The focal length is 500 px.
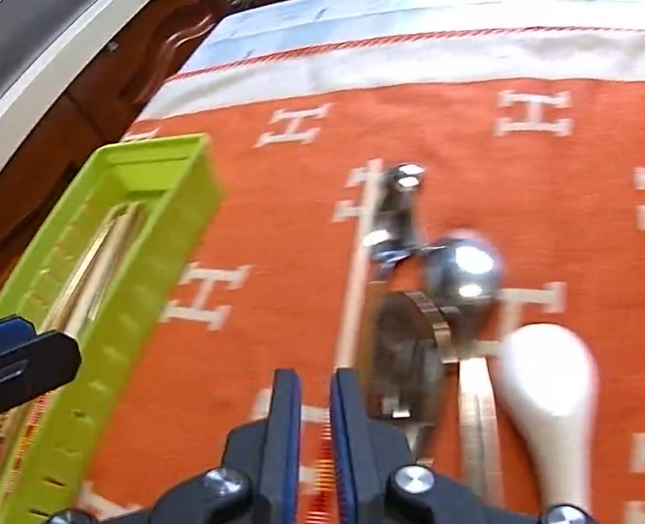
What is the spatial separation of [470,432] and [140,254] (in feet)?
0.646

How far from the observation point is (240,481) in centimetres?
7.9

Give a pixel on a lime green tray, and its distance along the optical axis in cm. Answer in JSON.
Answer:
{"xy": [146, 263], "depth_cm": 27.6}

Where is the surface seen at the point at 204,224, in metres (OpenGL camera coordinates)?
(-0.079, 0.025, -0.324)

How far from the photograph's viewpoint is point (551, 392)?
0.570 feet

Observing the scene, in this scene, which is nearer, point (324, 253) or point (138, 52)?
point (324, 253)

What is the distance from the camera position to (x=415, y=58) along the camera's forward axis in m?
0.366

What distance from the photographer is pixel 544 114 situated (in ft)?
0.931

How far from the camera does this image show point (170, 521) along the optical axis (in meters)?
0.068

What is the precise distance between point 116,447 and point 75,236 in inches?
6.87

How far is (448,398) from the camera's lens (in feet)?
0.674

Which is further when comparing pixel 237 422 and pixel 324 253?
pixel 324 253

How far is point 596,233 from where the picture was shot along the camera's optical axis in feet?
0.739

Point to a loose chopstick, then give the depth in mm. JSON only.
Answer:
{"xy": [353, 279], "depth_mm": 259}

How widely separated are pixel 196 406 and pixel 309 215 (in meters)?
0.131

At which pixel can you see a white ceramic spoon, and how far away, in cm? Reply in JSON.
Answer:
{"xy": [548, 385], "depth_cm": 17.7}

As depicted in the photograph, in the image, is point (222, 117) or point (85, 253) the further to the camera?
point (222, 117)

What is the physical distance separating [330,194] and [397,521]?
24.7 cm

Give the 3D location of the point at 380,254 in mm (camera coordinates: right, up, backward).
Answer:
(30, 4, -259)

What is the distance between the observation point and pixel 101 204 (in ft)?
1.195
